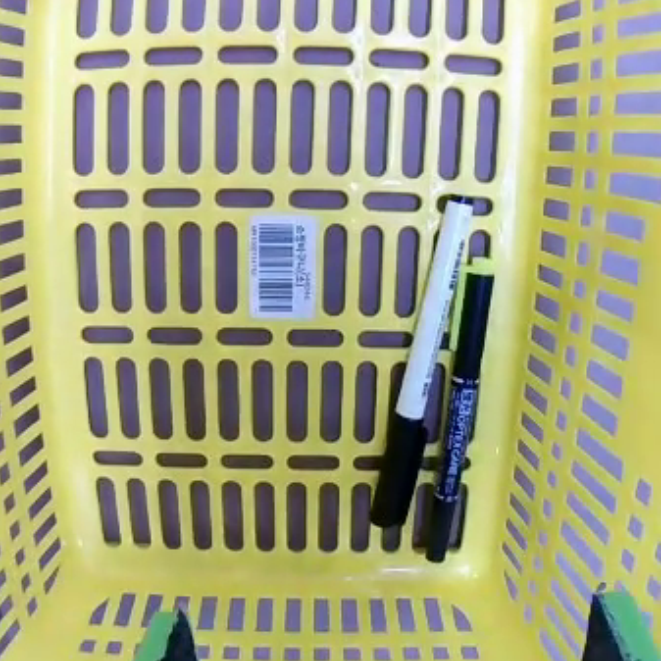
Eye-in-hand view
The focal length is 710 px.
Quick one: depth of the thin black pen?
a) 167 cm b) 93 cm c) 29 cm d) 52 cm
c
What's the range from the camera to the barcode sticker?
a) 48 cm b) 27 cm
b
How long does the barcode sticker measure from end to end?
a) 6 cm b) 4 cm
b
More than 4 cm wide: is that true of the barcode sticker?
a) No b) Yes
a
